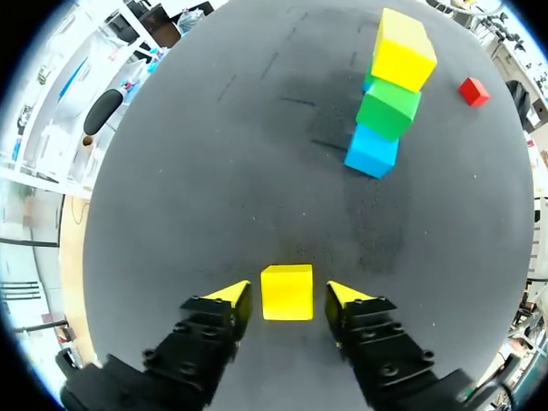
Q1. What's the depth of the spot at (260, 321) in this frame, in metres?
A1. 0.129 m or so.

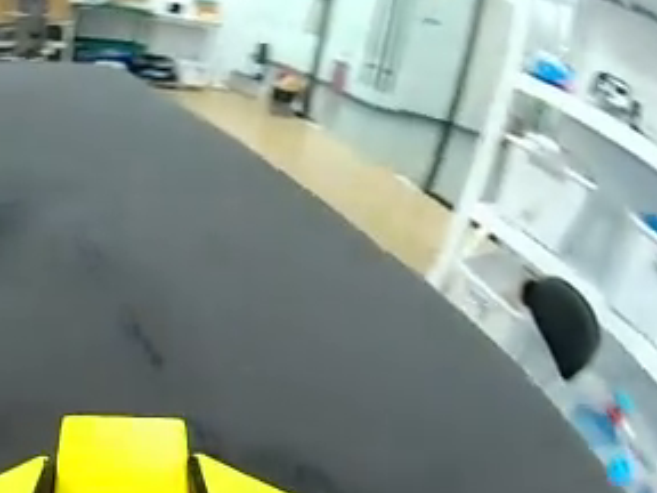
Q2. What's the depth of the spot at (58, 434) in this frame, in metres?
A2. 0.129 m or so.

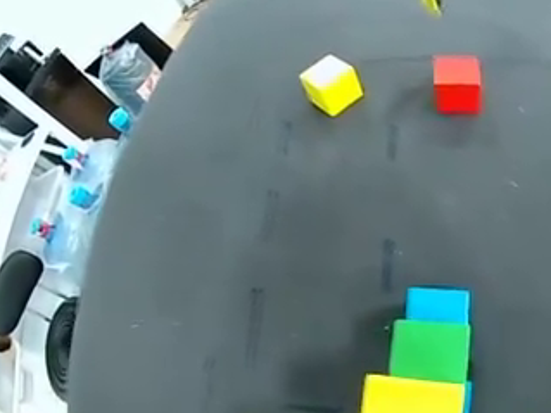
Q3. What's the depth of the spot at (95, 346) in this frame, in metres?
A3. 0.288 m or so.

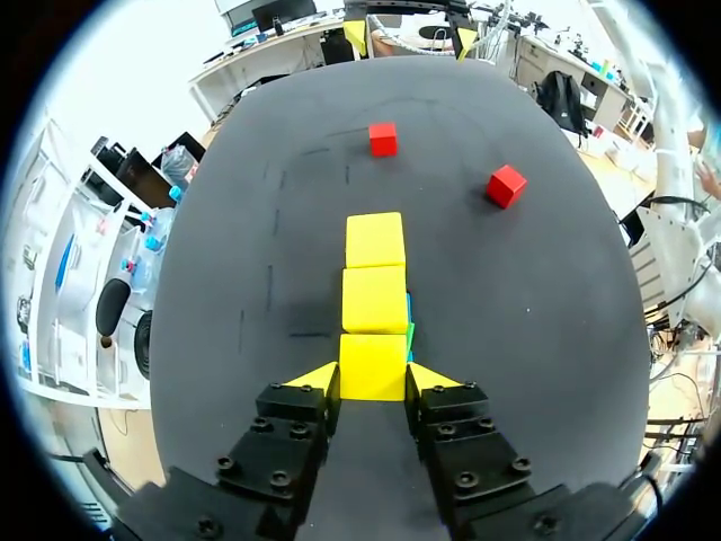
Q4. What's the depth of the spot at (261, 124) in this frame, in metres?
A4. 0.341 m or so.

